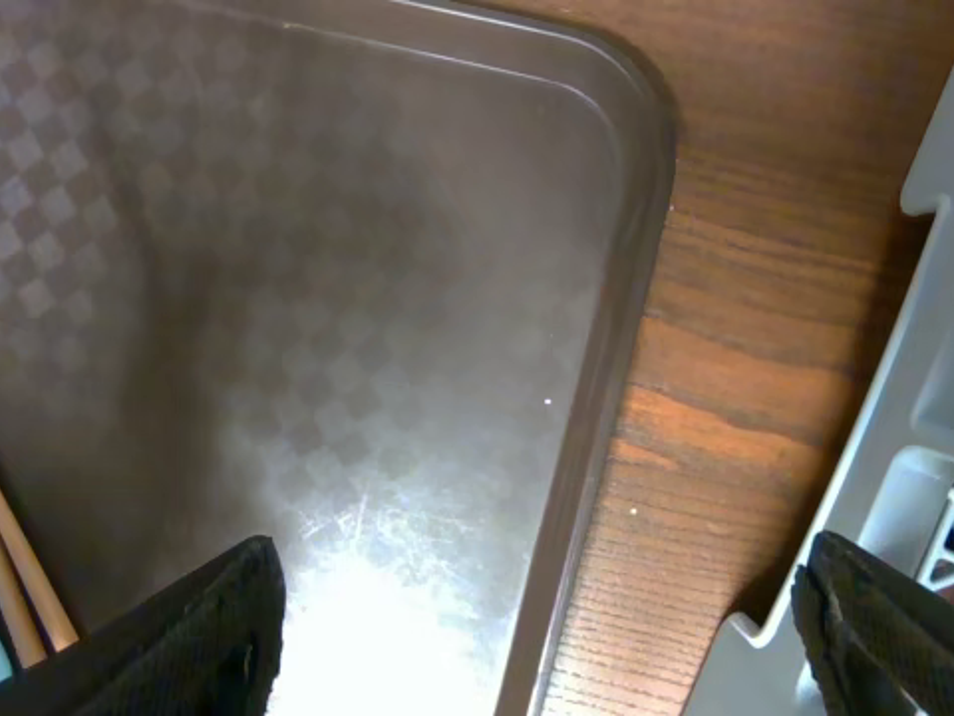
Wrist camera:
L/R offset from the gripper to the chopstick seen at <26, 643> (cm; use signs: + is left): 19
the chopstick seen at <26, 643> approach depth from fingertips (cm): 10
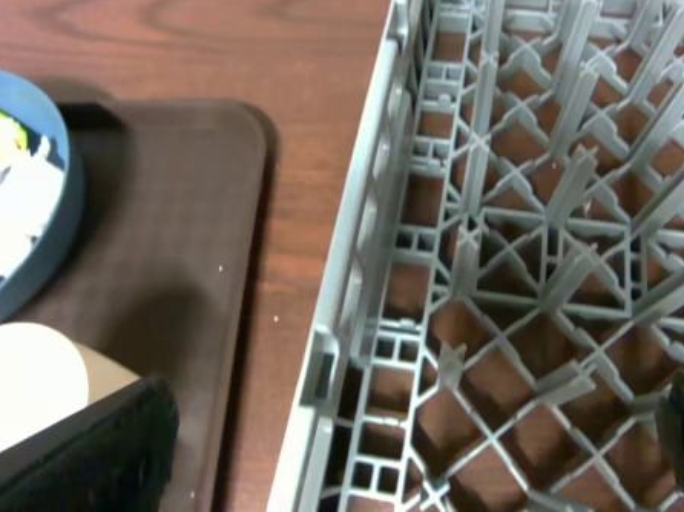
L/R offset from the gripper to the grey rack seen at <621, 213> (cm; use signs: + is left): -13
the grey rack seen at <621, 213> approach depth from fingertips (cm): 22
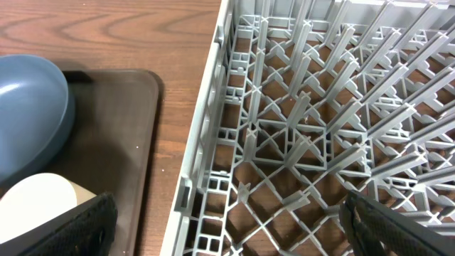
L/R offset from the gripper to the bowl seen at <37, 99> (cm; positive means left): 30
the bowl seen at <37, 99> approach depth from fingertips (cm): 27
